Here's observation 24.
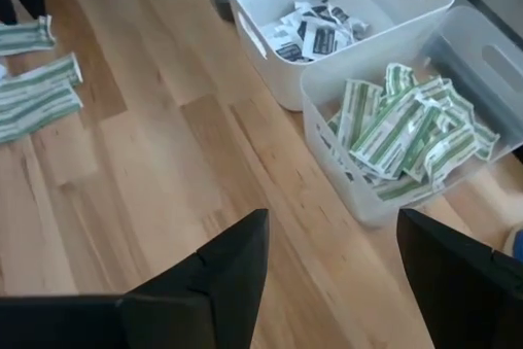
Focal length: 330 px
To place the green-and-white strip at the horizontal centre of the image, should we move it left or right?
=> Right.
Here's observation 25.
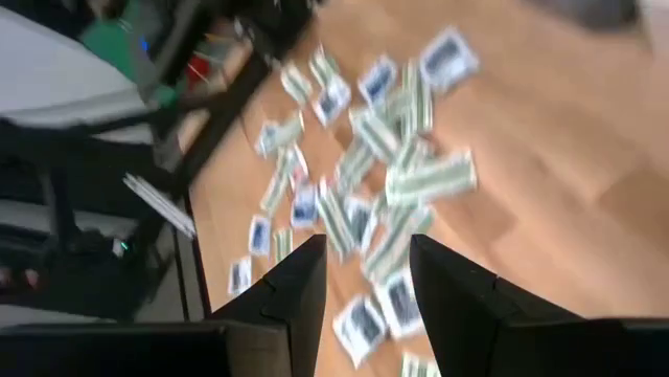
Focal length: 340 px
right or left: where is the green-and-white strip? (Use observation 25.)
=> Right.
